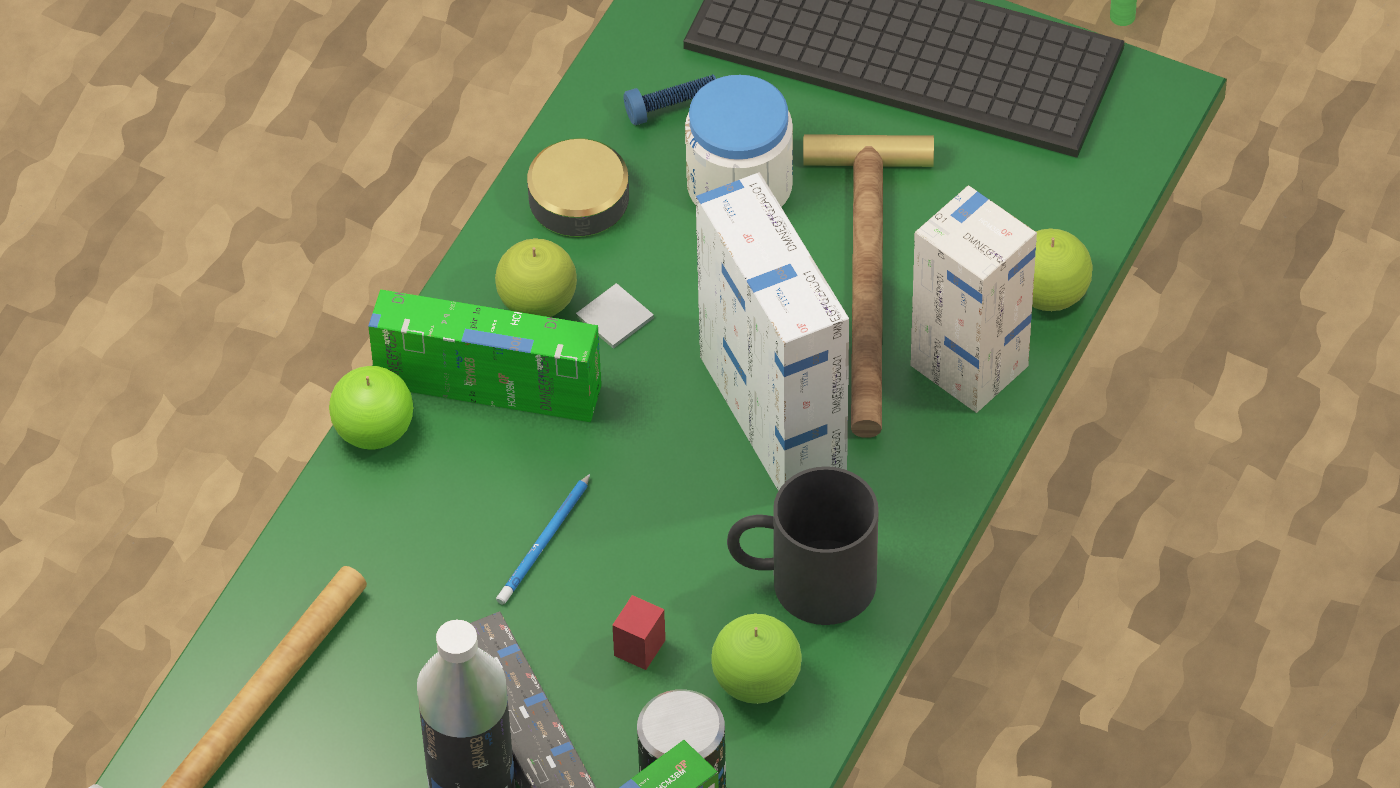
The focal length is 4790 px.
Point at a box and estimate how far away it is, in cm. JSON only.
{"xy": [488, 355], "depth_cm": 387.3}
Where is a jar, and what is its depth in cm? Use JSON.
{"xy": [739, 136], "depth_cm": 396.6}
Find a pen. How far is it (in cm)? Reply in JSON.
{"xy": [542, 541], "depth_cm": 383.8}
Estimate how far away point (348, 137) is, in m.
5.160
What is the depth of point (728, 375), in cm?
389.0
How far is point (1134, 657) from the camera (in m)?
4.748
